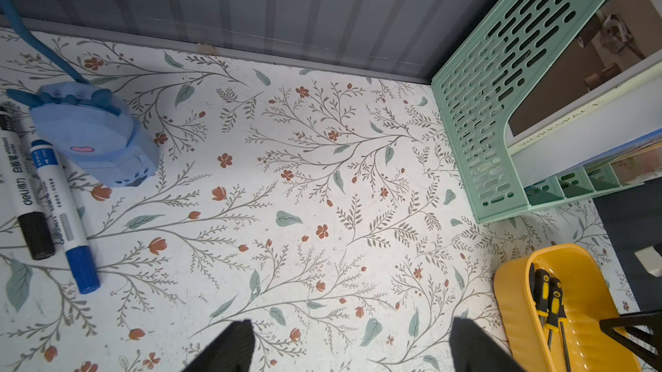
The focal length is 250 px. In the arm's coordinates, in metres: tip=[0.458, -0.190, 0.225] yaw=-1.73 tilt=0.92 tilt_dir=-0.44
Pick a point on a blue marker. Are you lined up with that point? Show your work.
Blue marker: pixel (64, 213)
Spot straight below the gripper: (283, 314)
Error right in the image ≈ -0.199 m
Error up in the image ≈ 0.079 m
Image right, in the arm's axes = (cos(yaw), sin(yaw)) = (cos(-1.73), sin(-1.73)) = (-0.159, -0.987)
Image up, in the arm's axes = (-sin(yaw), cos(yaw)) = (0.987, -0.159)
Move = error right × image right + error up × image up = -0.199 × (-0.159, -0.987) + 0.079 × (0.987, -0.159) = (0.110, 0.184) m
New position = tip + move = (0.458, -0.190) + (0.110, 0.184) = (0.568, -0.006) m
Distance to move = √(0.110² + 0.184²) = 0.214 m
Lined up (within 0.02 m)? 0.214 ≥ 0.02, so no
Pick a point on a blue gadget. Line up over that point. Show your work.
Blue gadget: pixel (84, 119)
Spot straight below the gripper: (283, 314)
Error right in the image ≈ -0.165 m
Error up in the image ≈ 0.125 m
Image right, in the arm's axes = (cos(yaw), sin(yaw)) = (cos(-1.73), sin(-1.73)) = (-0.159, -0.987)
Image up, in the arm's axes = (-sin(yaw), cos(yaw)) = (0.987, -0.159)
Move = error right × image right + error up × image up = -0.165 × (-0.159, -0.987) + 0.125 × (0.987, -0.159) = (0.150, 0.143) m
New position = tip + move = (0.458, -0.190) + (0.150, 0.143) = (0.608, -0.047) m
Distance to move = √(0.150² + 0.143²) = 0.207 m
Lined up before moving (within 0.02 m)? 0.207 ≥ 0.02, so no
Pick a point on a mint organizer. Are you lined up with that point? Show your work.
Mint organizer: pixel (500, 63)
Spot straight below the gripper: (283, 314)
Error right in the image ≈ 0.244 m
Error up in the image ≈ 0.288 m
Image right, in the arm's axes = (cos(yaw), sin(yaw)) = (cos(-1.73), sin(-1.73)) = (-0.159, -0.987)
Image up, in the arm's axes = (-sin(yaw), cos(yaw)) = (0.987, -0.159)
Move = error right × image right + error up × image up = 0.244 × (-0.159, -0.987) + 0.288 × (0.987, -0.159) = (0.245, -0.287) m
New position = tip + move = (0.458, -0.190) + (0.245, -0.287) = (0.703, -0.477) m
Distance to move = √(0.245² + (-0.287)²) = 0.377 m
Lined up (within 0.02 m)? 0.377 ≥ 0.02, so no
